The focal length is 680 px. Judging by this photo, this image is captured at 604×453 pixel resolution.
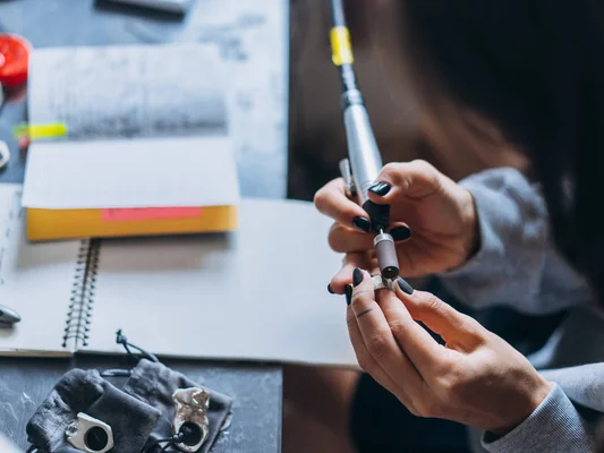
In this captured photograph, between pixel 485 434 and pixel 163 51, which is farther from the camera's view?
pixel 163 51

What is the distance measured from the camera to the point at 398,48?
1.78 ft

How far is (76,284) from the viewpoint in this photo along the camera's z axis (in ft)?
1.97

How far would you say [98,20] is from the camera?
0.79 m

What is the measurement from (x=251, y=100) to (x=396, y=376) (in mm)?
367

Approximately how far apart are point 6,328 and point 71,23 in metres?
0.39

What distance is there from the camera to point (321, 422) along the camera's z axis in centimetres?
73

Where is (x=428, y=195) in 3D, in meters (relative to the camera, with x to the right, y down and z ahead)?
(0.12, -0.03, 0.64)

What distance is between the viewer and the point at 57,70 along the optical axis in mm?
713

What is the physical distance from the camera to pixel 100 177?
650mm

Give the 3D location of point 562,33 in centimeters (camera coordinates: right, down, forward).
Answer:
(17, -12, 43)

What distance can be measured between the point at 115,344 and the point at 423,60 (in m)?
0.33

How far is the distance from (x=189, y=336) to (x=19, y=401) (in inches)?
5.4

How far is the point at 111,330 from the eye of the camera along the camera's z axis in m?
0.57

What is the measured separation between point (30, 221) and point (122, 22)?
0.28 metres

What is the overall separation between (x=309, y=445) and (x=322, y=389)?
0.06 metres

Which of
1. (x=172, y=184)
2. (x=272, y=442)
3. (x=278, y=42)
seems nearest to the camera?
(x=272, y=442)

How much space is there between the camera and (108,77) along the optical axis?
710 mm

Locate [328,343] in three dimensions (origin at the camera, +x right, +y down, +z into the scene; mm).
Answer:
(22, 100, 585)

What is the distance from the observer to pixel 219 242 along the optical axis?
2.11ft

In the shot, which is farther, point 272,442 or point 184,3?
point 184,3

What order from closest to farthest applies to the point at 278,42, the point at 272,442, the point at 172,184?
1. the point at 272,442
2. the point at 172,184
3. the point at 278,42

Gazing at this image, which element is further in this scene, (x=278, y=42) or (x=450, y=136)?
(x=278, y=42)
